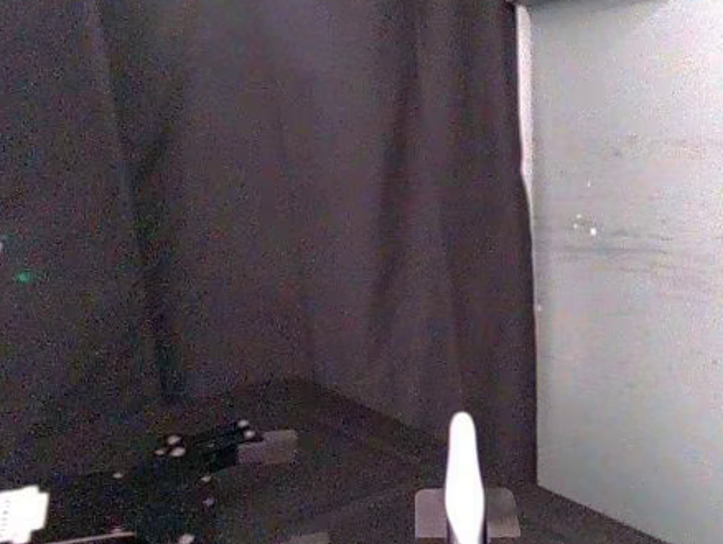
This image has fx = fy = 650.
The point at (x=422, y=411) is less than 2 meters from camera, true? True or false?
true
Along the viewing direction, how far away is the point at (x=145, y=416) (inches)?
31.2 inches
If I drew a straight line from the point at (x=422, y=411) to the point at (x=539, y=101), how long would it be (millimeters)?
459 millimeters
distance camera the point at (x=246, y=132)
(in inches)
31.1 inches
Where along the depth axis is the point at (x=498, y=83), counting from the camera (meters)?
0.841 meters
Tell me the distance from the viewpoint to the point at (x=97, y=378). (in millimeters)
774 millimeters
